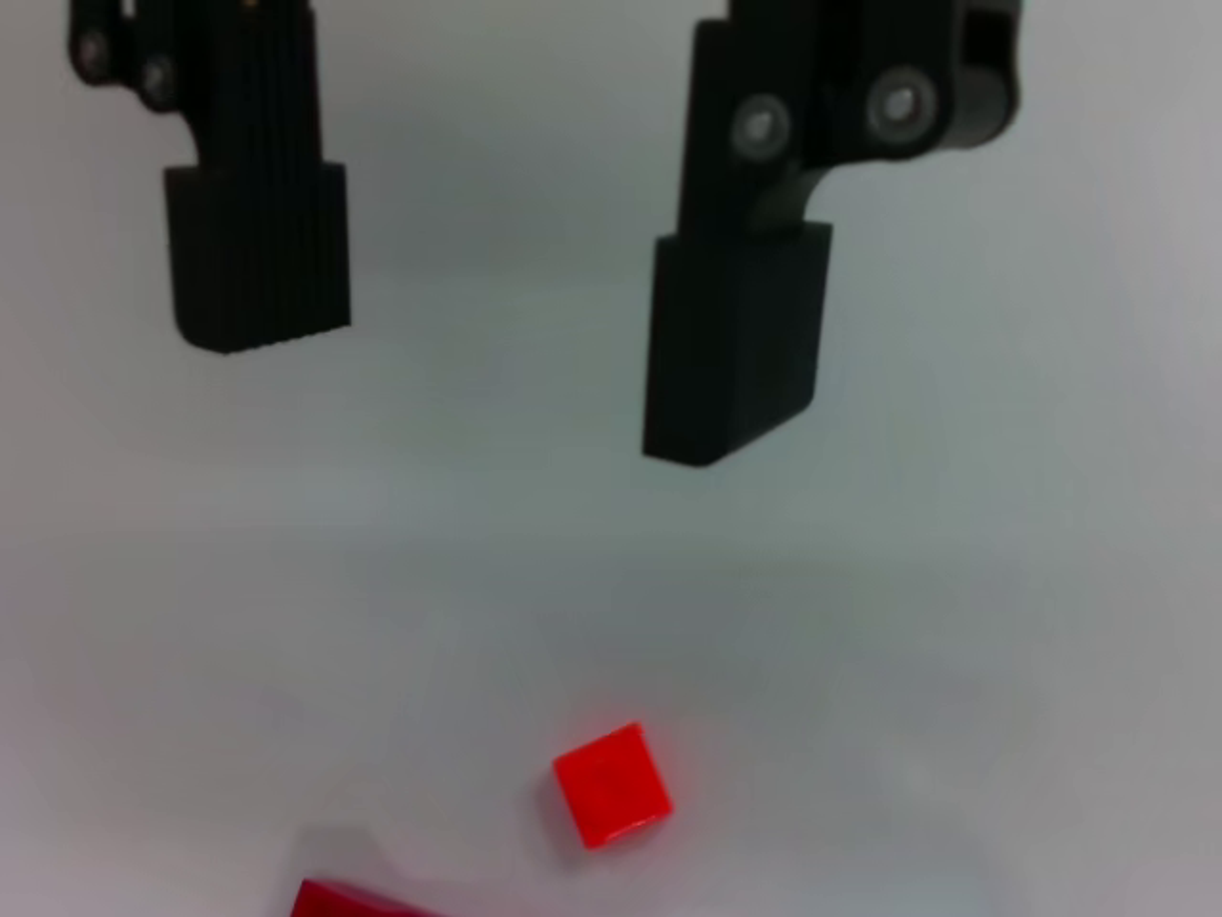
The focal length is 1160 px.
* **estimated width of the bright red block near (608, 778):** 15 mm
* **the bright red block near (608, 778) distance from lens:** 191 mm
